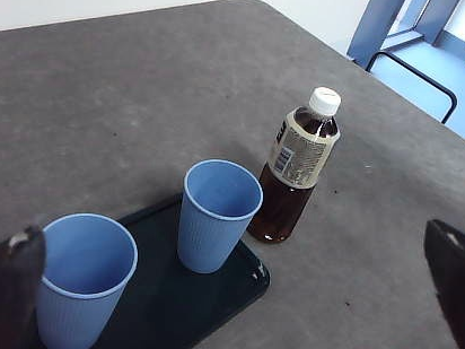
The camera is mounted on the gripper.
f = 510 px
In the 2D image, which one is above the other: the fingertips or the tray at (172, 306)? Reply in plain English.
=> In the 2D image, the fingertips are above the tray at (172, 306).
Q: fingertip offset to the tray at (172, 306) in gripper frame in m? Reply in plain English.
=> It needs 0.068 meters to the left, 0.301 meters down and 0.324 meters forward.
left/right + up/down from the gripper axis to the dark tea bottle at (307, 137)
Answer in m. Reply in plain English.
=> To center the dark tea bottle at (307, 137) on the tool axis, the gripper moves 0.074 meters to the right and 0.141 meters down.
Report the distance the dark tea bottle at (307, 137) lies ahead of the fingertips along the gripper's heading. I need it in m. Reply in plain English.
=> 0.396 meters more.
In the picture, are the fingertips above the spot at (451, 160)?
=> No.
